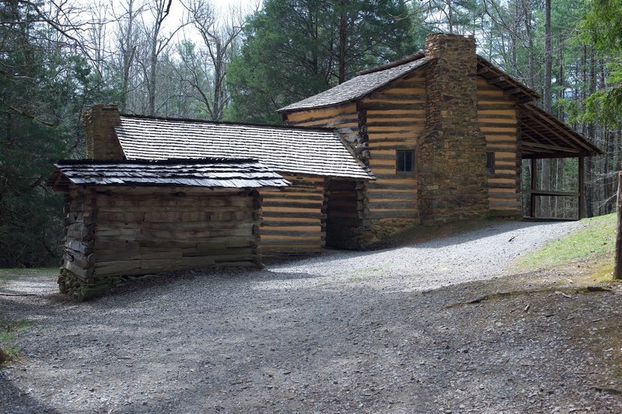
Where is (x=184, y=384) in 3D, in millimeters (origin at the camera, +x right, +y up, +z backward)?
(-1255, -1764, -6332)

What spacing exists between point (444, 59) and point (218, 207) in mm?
10605

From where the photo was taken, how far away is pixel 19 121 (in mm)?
25516

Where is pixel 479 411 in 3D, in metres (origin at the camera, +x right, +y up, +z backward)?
(1.40, -1.70, -5.30)

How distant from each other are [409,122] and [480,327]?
586 inches

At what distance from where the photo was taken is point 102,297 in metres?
12.3

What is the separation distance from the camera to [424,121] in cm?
2134

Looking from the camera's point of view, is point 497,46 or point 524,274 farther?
point 497,46

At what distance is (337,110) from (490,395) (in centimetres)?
1777

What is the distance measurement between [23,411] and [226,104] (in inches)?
1718

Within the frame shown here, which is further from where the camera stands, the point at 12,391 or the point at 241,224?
the point at 241,224

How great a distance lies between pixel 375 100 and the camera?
21.0 metres

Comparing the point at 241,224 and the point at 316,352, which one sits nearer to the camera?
the point at 316,352

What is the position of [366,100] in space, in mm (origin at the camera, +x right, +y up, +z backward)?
(1814, 3464, -20812)

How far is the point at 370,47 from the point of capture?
33188 mm

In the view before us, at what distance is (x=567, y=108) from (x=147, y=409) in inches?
464

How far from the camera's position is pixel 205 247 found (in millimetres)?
13688

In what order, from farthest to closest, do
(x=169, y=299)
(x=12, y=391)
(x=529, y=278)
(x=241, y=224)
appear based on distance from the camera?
(x=241, y=224)
(x=169, y=299)
(x=529, y=278)
(x=12, y=391)

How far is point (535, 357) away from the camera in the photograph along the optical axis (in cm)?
610

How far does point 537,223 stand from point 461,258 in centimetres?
630

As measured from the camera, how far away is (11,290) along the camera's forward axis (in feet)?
51.4

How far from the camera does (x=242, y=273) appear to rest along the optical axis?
13.8m

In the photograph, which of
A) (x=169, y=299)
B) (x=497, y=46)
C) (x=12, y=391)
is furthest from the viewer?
(x=497, y=46)
